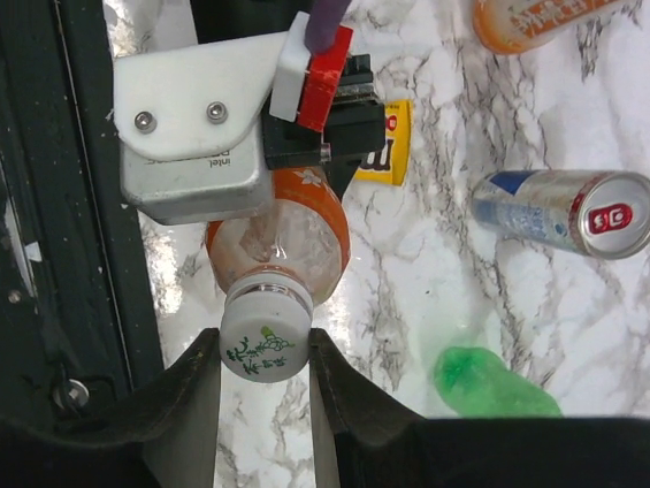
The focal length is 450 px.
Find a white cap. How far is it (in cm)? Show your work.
Pixel: (267, 315)
Edges: (260, 381), (271, 273)
Apparent size = sqrt((271 - 260)^2 + (381 - 273)^2) = 109 px
True size: about 3.4 cm
Distance = focal length * true size / apparent size = 450 * 3.4 / 109 = 14.0 cm
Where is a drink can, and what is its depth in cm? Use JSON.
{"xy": [593, 213], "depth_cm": 25.7}
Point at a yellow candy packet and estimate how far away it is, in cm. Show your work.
Pixel: (385, 166)
Edges: (378, 181), (402, 100)
Apparent size = sqrt((402 - 378)^2 + (181 - 100)^2) = 84 px
True size: about 6.4 cm
Distance = focal length * true size / apparent size = 450 * 6.4 / 84 = 34.3 cm
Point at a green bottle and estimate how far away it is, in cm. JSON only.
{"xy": [474, 382], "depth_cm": 36.1}
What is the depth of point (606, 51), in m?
0.363
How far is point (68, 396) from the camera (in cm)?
40.1
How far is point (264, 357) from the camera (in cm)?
13.8
